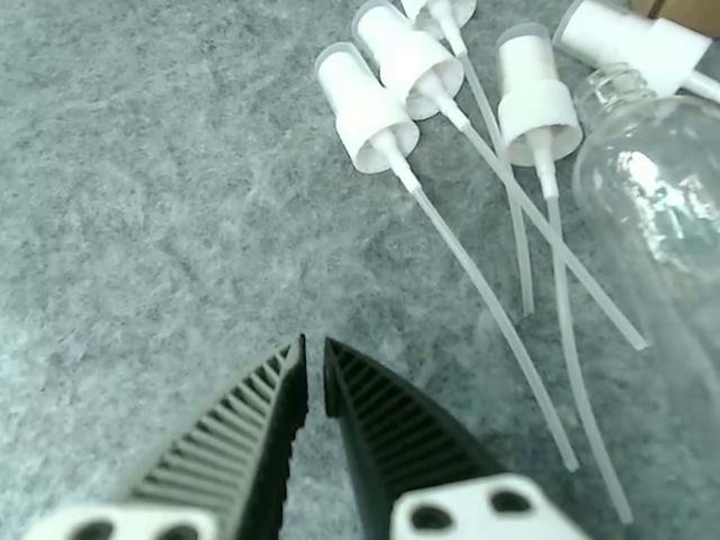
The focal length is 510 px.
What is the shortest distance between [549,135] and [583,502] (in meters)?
0.10

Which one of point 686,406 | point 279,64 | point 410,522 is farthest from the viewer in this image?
point 279,64

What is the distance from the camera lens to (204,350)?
6.47 inches

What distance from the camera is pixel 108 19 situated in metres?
0.21

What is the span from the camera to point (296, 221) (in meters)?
0.17

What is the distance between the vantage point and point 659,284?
14.7 centimetres

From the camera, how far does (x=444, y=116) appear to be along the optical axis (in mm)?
178

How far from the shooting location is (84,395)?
0.543 feet

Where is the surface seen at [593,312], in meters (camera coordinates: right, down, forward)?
(0.070, 0.012, 0.151)

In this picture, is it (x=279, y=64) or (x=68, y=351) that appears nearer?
(x=68, y=351)

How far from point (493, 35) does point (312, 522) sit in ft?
0.57

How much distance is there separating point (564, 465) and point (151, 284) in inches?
5.53

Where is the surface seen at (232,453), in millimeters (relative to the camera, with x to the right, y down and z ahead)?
(-22, 31, 88)

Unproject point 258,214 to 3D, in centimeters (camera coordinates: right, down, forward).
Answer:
(-3.5, -2.0, 17.6)

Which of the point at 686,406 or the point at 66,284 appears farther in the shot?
the point at 66,284

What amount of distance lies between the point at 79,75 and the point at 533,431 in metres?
0.21

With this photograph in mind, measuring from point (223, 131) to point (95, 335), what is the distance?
0.09 metres

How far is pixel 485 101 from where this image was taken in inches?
6.96

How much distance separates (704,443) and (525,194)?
0.09 meters

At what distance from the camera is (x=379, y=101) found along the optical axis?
16.0 cm

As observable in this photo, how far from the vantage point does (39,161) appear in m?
0.20

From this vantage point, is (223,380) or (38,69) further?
(38,69)

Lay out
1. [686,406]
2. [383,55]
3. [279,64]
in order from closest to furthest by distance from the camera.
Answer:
[686,406] → [383,55] → [279,64]
